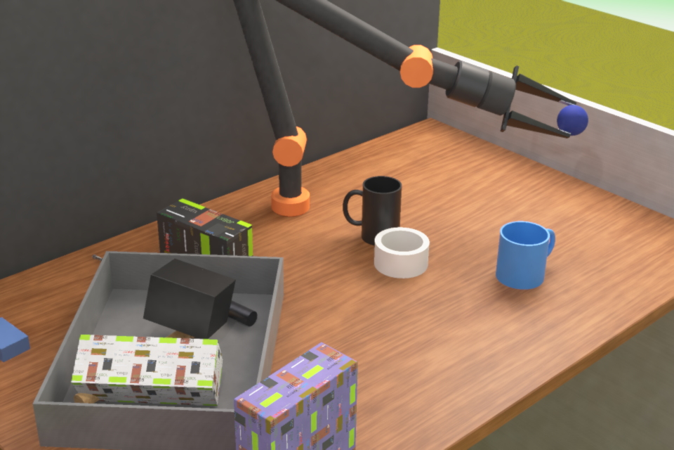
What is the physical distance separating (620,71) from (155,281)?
4.28 meters

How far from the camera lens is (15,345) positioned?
5.112ft

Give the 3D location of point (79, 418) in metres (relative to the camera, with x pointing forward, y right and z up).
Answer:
(1.361, -0.348, -0.262)

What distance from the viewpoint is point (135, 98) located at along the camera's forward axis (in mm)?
1820

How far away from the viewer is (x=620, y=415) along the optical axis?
7.398 feet

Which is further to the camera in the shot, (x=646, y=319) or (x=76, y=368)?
(x=646, y=319)

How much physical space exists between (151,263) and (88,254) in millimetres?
194

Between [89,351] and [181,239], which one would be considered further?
[181,239]

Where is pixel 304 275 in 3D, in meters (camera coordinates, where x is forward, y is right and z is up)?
(1.782, -0.058, -0.089)

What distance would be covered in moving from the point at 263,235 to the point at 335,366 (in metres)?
0.72

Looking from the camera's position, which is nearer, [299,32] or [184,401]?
[184,401]

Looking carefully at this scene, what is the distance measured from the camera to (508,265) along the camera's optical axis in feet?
5.71

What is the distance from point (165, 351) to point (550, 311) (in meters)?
0.66

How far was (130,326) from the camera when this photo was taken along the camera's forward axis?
5.361 ft

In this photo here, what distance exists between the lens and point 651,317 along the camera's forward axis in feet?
5.58

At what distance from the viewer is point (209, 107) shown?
6.381 feet

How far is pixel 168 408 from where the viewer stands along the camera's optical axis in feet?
4.42

